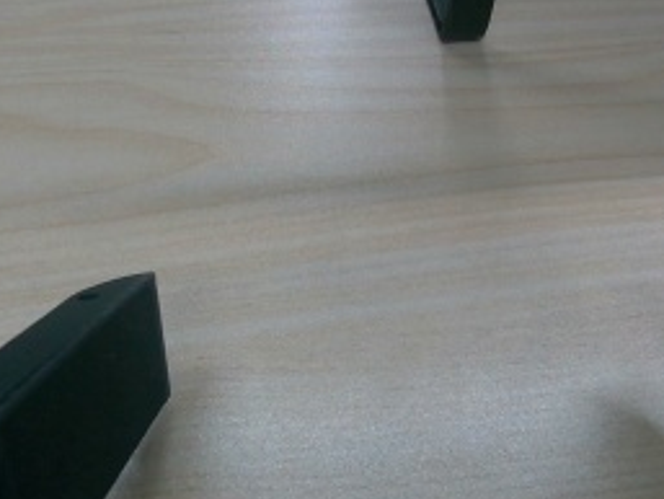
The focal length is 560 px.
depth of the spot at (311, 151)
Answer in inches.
4.8 in.

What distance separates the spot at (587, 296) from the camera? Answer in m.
0.101 m.

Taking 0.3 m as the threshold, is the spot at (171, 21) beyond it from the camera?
No.

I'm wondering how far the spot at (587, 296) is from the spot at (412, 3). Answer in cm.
9.5 cm.

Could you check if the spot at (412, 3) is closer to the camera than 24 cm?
Yes.

